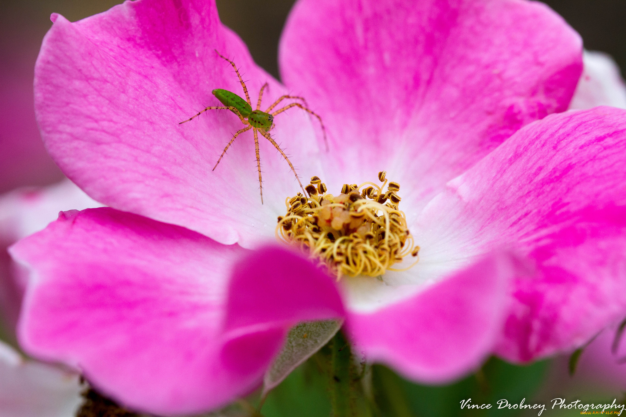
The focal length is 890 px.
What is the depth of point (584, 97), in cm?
13.1
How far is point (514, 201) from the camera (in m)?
0.111
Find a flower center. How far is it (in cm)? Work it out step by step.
Position in the image: (350, 227)
Opposite edges: (280, 216), (419, 246)
Size in pixels = sqrt((419 - 280)**2 + (246 - 216)**2) = 142 px
Actual size ~ 1.9 cm
Depth = focal length * actual size / size in pixels = 890 * 1.9 / 142 = 11.9 cm
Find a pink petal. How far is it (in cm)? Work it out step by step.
Position in the image: (440, 324)
Opposite edges: (368, 359), (508, 289)
Size in pixels = sqrt((508 - 368)**2 + (359 - 289)**2) = 157 px
Actual size ~ 1.5 cm
Depth = focal length * actual size / size in pixels = 890 * 1.5 / 157 = 8.5 cm
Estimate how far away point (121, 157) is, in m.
0.107
